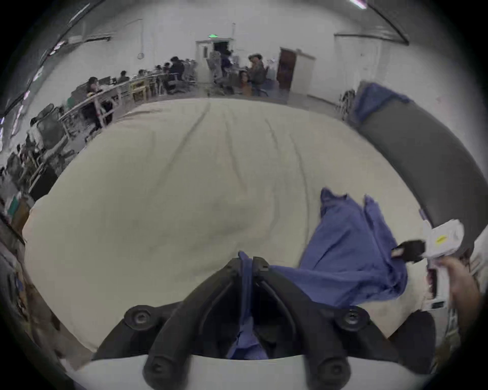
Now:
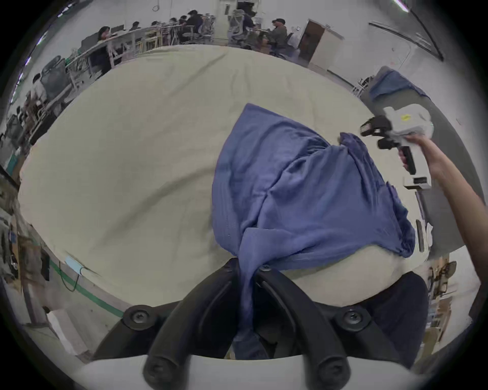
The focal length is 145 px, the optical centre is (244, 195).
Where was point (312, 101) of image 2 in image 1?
[302, 159]
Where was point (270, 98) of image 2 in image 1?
[257, 173]
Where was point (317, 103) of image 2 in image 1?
[307, 158]
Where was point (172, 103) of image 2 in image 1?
[157, 203]
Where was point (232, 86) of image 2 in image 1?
[216, 166]
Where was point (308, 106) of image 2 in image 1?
[299, 168]
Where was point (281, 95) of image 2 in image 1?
[269, 164]
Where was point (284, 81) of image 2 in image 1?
[270, 138]
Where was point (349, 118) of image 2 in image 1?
[341, 162]
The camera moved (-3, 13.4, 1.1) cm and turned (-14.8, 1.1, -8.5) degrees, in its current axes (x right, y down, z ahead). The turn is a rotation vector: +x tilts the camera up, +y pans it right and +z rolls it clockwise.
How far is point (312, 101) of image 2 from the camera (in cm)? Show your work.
Match in image 1: (302, 159)
Lens distortion: too large to triangulate
Depth by eye ~ 42.8 cm
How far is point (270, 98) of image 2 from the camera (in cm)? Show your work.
Match in image 1: (257, 173)
Lens distortion: too large to triangulate
Depth by eye ~ 36.1 cm
